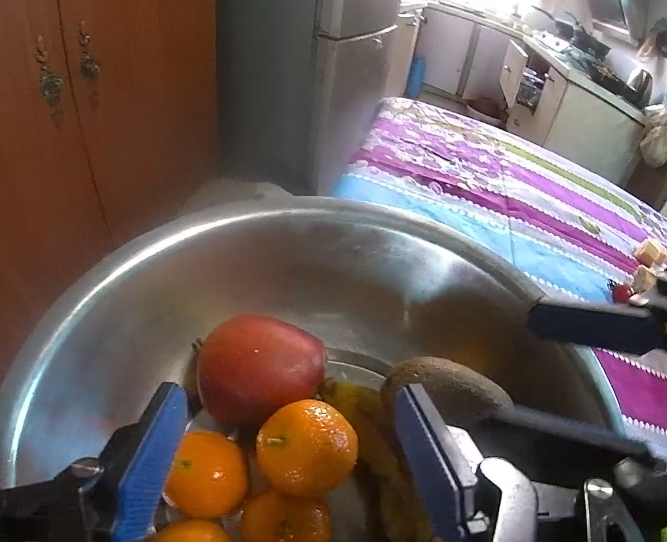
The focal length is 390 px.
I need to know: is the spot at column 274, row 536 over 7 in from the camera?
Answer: no
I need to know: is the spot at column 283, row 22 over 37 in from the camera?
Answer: no
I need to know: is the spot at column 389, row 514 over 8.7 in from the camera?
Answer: no
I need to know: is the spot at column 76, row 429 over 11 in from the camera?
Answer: no
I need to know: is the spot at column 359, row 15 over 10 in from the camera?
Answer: yes
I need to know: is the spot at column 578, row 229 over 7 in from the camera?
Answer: yes
